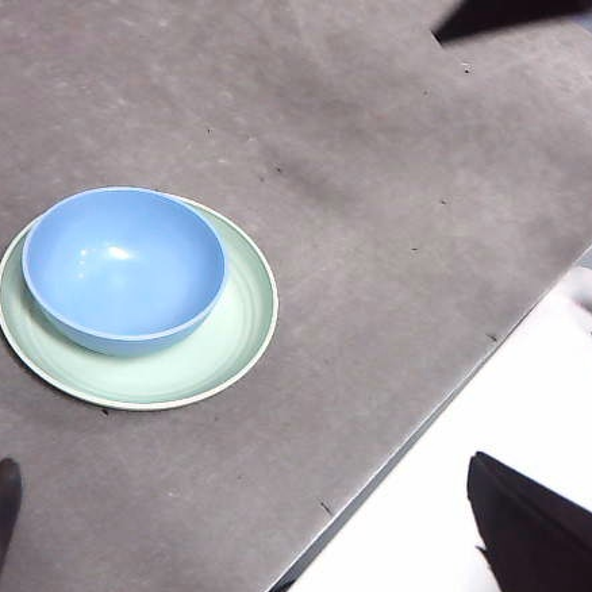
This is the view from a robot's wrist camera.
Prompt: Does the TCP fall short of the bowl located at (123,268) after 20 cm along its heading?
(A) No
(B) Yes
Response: B

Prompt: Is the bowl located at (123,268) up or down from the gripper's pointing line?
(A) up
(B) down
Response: B

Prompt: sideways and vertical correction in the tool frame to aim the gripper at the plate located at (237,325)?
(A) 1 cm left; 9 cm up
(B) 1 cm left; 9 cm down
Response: B

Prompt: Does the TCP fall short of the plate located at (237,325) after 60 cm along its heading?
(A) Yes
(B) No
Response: B

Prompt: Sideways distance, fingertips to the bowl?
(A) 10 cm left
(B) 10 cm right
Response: A

